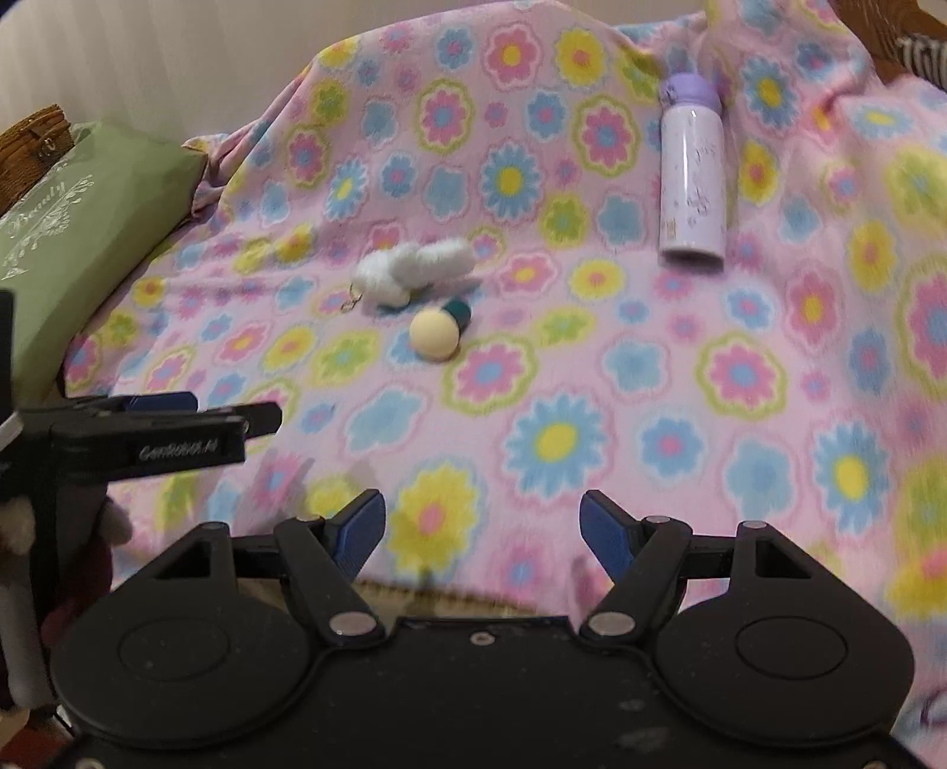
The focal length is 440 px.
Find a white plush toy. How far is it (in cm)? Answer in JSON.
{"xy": [386, 278], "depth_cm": 37.5}
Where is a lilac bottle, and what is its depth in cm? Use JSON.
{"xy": [692, 126], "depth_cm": 32.4}
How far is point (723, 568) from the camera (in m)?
0.082
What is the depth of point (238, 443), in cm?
15.6
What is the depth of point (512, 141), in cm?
39.1
